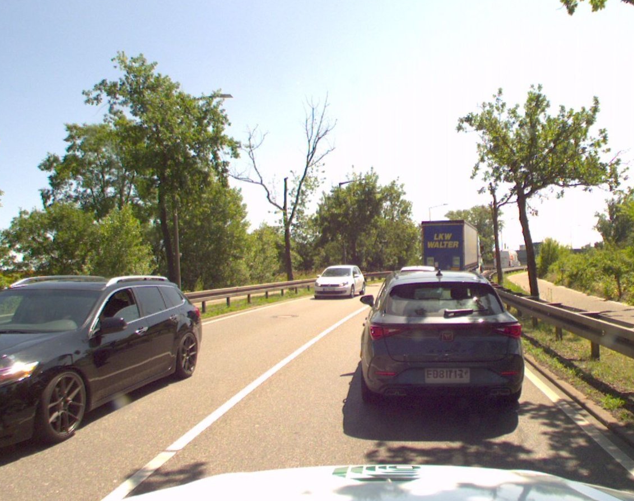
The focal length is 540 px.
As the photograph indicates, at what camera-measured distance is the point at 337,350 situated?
9.64 m

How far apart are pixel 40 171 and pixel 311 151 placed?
78.0 feet

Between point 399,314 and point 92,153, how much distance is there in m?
44.2

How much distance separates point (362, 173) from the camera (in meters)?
38.9

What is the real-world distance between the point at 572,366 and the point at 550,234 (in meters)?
30.2

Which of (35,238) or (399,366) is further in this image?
(35,238)

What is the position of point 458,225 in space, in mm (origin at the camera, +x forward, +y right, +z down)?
(31610, 8577, -1432)

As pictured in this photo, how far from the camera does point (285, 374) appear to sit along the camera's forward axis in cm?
766

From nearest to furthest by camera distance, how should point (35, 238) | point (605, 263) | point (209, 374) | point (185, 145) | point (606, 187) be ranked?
point (209, 374) → point (606, 187) → point (185, 145) → point (605, 263) → point (35, 238)

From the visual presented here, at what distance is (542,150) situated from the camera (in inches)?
541

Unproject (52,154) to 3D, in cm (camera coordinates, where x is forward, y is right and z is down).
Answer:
(4253, -1922, -699)

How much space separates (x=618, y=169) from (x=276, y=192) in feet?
55.8

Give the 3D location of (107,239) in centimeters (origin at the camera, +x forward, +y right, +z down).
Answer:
(2707, -982, -51)

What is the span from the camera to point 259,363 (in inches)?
342

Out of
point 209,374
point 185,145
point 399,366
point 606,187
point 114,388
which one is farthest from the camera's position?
point 185,145

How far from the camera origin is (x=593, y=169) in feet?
48.7

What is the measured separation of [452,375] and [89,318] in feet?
16.1

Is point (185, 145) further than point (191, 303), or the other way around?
point (185, 145)

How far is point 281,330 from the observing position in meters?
13.0

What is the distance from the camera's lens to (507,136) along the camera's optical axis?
45.8 feet

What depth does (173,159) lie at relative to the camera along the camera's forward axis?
17399 mm

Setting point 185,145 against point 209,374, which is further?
point 185,145

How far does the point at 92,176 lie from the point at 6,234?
1228 centimetres
